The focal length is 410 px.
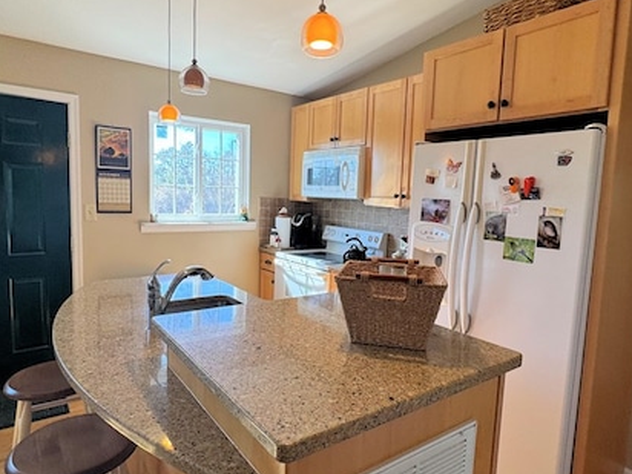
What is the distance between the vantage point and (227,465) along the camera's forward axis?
2.74 ft

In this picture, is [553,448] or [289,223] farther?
[289,223]

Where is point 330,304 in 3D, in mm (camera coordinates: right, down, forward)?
(48, 243, 1478)

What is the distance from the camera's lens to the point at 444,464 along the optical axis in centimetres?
99

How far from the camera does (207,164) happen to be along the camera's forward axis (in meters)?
3.61

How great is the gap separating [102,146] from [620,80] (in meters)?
3.10

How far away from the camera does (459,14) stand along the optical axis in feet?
8.99

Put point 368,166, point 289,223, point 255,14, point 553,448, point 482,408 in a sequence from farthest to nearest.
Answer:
point 289,223 > point 368,166 > point 255,14 > point 553,448 > point 482,408

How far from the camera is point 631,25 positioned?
162 centimetres

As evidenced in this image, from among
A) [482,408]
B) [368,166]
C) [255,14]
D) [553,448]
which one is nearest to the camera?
[482,408]

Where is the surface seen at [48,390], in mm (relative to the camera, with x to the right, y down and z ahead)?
(-1020, 582, 1528)

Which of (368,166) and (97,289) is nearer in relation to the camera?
(97,289)

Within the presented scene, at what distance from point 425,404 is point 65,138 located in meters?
3.02

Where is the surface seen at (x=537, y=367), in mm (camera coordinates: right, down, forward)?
(951, 563, 1807)

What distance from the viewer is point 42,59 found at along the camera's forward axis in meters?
2.73

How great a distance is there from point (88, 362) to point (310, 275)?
6.77ft

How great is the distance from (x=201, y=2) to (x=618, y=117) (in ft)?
7.22

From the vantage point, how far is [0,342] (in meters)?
2.76

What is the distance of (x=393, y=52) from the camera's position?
3224 mm

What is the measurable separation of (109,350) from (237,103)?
9.09 ft

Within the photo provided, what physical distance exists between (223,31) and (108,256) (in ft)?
6.10

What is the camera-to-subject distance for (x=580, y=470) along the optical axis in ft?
5.89

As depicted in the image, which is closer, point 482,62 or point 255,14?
point 482,62
